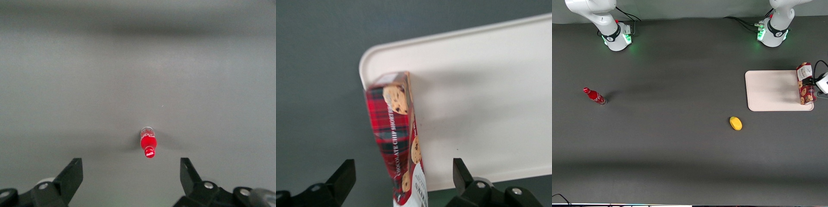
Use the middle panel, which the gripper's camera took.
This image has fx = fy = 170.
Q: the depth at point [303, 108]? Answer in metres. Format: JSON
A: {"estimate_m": 0.245}
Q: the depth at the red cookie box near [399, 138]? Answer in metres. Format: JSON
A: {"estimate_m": 0.136}
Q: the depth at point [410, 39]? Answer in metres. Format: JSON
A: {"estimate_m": 0.212}
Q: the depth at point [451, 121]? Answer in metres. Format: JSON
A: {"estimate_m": 0.255}
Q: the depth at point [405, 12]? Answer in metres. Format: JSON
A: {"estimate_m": 0.200}
